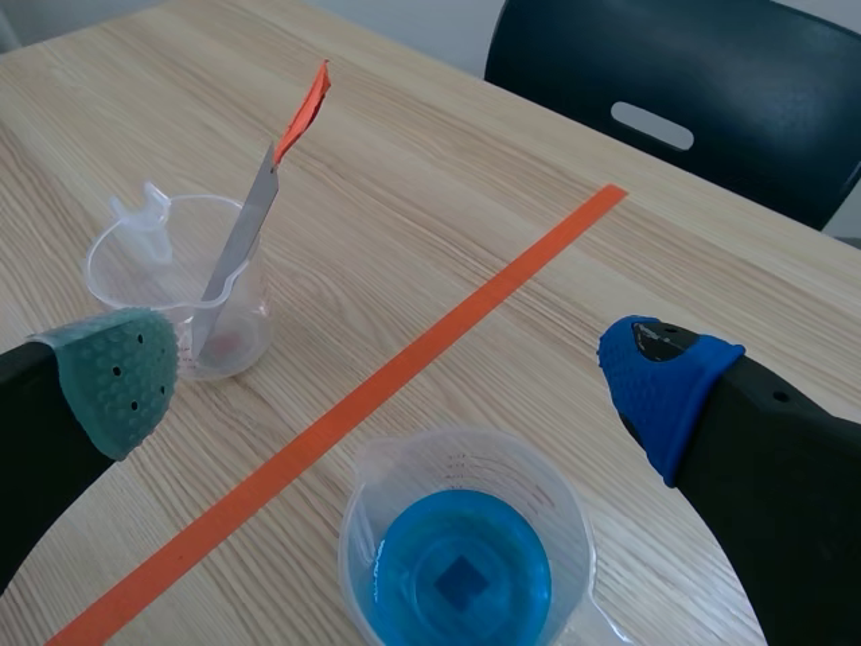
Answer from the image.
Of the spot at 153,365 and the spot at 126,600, the spot at 126,600 is lower.
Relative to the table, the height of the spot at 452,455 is 3.1 inches.
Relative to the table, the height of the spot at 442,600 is 0.9 inches.
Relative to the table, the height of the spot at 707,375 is 8.8 inches.
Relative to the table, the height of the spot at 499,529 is 1.3 inches.
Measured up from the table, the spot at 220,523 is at 0.0 inches.
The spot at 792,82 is 1.4 inches above the table.
